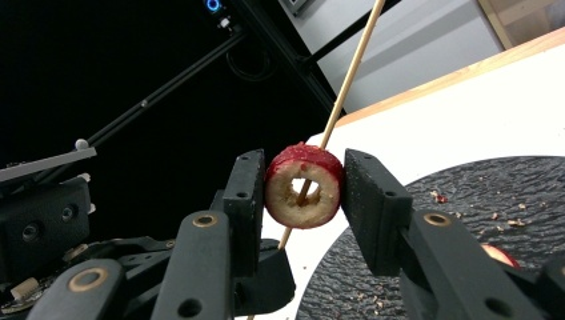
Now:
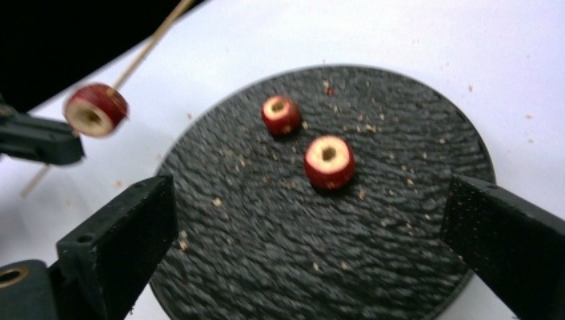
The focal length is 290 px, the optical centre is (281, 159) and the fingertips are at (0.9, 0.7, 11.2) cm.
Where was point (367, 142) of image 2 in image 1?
[519, 238]
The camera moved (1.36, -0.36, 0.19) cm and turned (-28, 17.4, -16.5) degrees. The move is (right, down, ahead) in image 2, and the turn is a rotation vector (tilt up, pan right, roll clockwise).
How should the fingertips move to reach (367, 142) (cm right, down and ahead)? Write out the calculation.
In image 1: (519, 238)
Lens distortion: small, but the shift is too small to rely on once the turn is undone
Depth by eye: about 19.2 cm
Right of the camera = (x - centre x) * depth / focal length = (367 - 281) * 19.2 / 290 = 5.7 cm
Down from the camera = (y - centre y) * depth / focal length = (142 - 159) * 19.2 / 290 = -1.1 cm
From the fingertips = (right, down, depth) - fingertips = (5.7, -1.1, 19.2) - (0.9, 0.7, 11.2) = (4.8, -1.8, 8.0) cm
Between the fingers? no
